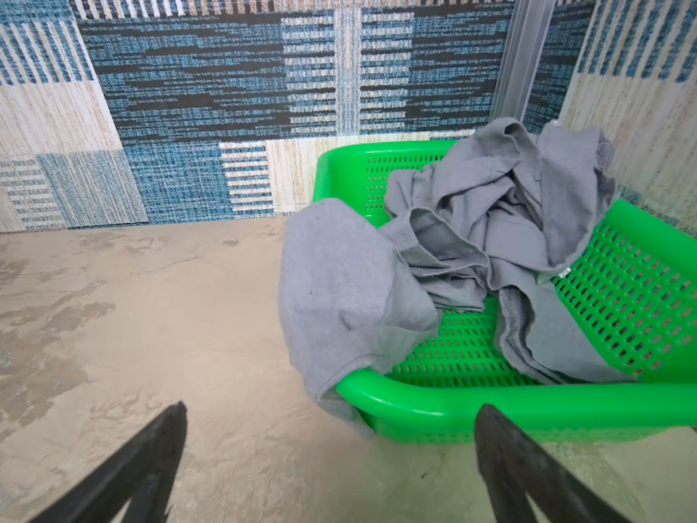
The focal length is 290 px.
Which is further into the scene, the spot at pixel (669,456) or the spot at pixel (563,498)? Return JSON.
Answer: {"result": "spot at pixel (669,456)"}
Need to know if the spot at pixel (483,398) is further from the camera than the spot at pixel (420,134). Return JSON.
Answer: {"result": false}
Distance to the spot at pixel (371,206) exceeds distance to the spot at pixel (621,58) by how much, in millimeters? Return JSON.
Answer: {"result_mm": 138}
what is distance of the spot at pixel (512,173) to the camera
[millimeters] Return JSON.
Answer: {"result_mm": 280}
Estimate the true distance between the spot at pixel (669,456) and the spot at pixel (563,498). [millimeters] Return JSON.
Answer: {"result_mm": 221}
